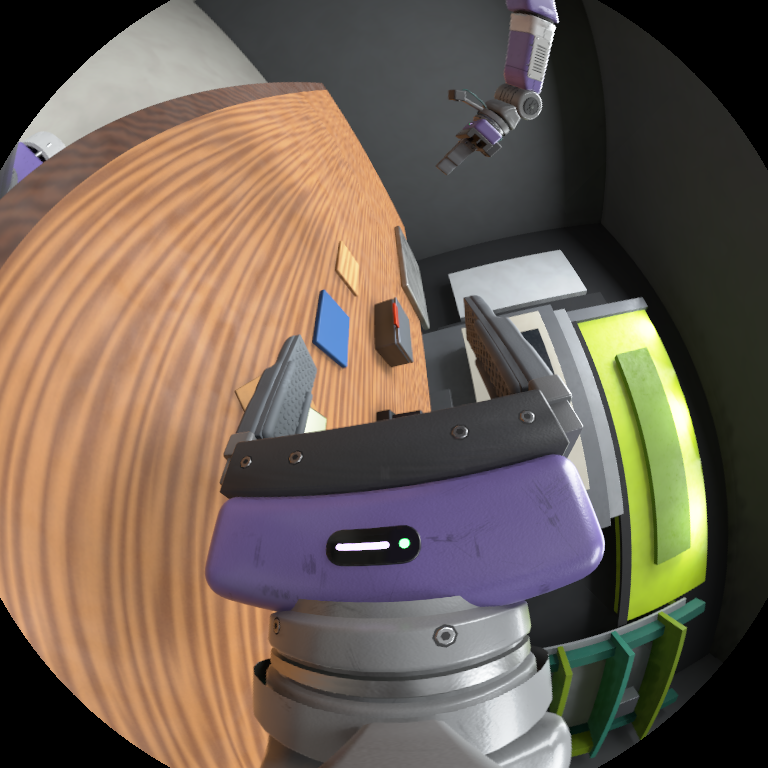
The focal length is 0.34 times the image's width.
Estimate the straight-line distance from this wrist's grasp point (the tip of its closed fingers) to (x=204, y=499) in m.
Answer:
0.18

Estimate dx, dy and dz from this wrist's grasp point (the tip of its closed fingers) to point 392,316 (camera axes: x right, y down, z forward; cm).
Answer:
(1.8, -11.7, 40.9)

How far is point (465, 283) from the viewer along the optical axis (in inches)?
124.88

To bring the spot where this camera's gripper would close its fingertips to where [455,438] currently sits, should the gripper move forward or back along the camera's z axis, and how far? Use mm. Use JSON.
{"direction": "back", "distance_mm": 91}

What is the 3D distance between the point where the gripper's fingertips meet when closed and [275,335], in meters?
0.17

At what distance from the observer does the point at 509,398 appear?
6.5cm

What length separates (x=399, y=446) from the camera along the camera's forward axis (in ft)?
0.20

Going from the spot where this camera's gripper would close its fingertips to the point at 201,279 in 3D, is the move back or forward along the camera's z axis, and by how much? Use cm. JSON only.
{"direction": "forward", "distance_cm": 3.3}

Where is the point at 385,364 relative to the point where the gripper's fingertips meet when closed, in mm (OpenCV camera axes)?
(3, -15, 439)

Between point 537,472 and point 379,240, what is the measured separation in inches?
35.63

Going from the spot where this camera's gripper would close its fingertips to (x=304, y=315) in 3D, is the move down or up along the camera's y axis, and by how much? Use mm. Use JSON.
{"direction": "up", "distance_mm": 62}

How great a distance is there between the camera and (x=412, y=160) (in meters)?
2.50

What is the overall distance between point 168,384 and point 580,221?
5203mm

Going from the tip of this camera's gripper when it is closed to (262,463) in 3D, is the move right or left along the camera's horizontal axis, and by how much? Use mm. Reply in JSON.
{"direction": "left", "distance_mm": 35}

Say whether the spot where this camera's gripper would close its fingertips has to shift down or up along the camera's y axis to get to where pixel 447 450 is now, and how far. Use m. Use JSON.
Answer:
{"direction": "down", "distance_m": 0.044}

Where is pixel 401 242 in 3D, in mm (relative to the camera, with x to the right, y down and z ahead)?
(76, -618, 1043)

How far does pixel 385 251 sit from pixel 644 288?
398.0cm

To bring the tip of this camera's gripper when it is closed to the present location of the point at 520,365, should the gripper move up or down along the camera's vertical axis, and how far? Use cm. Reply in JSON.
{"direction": "down", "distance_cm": 2.2}

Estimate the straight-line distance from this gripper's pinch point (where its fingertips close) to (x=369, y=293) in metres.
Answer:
0.48

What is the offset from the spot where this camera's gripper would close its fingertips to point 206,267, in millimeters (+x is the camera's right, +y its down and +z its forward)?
(-164, -79, 39)
